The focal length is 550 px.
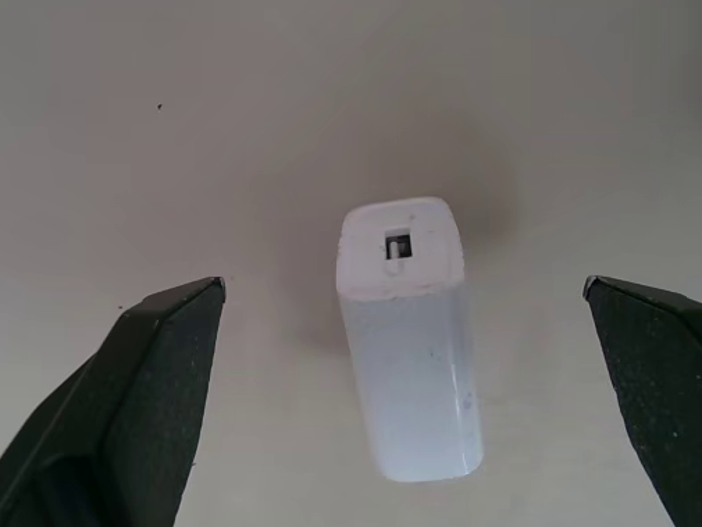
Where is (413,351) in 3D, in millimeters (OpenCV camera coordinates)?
(11, 15, 93)

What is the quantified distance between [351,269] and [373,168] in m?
0.028

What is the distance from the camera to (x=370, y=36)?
10.0 cm

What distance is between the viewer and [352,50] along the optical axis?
101mm

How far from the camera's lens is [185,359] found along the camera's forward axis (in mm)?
83

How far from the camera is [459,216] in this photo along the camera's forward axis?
11.4 cm

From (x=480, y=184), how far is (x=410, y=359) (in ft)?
0.135

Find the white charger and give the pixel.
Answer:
(409, 338)

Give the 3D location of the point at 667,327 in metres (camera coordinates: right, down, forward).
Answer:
(0.045, 0.009, 0.077)

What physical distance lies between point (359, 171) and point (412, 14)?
0.032 metres

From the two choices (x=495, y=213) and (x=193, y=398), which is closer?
(x=193, y=398)

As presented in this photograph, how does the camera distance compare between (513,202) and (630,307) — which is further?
(513,202)

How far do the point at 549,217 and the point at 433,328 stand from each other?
4.1 centimetres

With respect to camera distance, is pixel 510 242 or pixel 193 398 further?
pixel 510 242

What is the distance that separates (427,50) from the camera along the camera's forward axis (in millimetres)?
100

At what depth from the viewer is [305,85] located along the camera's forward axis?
0.105m

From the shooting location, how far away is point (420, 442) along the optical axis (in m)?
0.103

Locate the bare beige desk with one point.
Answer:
(188, 85)

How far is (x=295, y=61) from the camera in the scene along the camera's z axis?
4.03 inches
